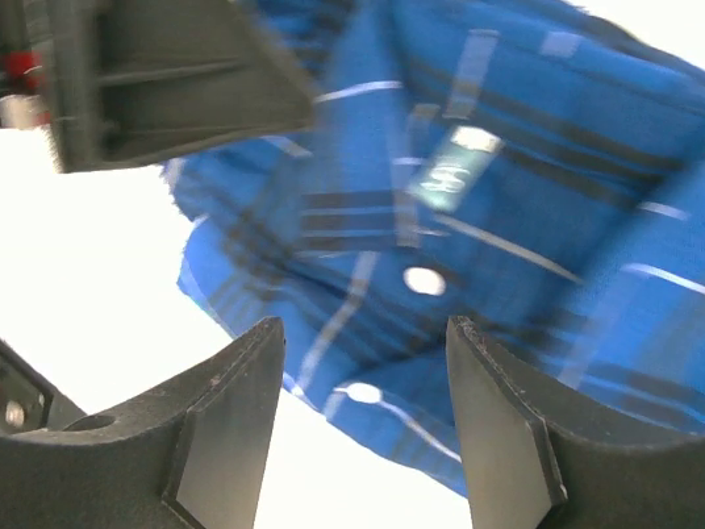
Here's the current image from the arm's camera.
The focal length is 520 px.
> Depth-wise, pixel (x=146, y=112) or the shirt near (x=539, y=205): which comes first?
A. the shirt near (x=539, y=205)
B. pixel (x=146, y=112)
B.
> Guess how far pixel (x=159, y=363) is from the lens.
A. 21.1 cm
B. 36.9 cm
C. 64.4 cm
B.
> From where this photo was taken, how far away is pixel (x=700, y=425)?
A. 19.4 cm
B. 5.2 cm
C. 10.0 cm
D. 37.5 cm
A.
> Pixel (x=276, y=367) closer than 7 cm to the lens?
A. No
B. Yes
A.
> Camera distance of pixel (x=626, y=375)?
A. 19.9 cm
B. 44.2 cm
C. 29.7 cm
A.
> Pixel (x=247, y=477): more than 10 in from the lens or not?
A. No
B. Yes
A.
